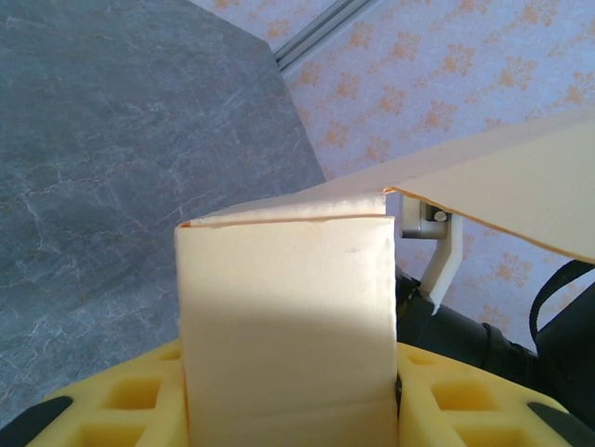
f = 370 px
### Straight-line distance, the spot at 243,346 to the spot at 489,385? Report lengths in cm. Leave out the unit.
4.6

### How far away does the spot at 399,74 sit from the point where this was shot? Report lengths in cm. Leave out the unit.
65.8

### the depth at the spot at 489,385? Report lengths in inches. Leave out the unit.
2.6

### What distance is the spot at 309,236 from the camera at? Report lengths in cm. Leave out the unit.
6.6

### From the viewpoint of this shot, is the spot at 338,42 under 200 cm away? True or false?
True

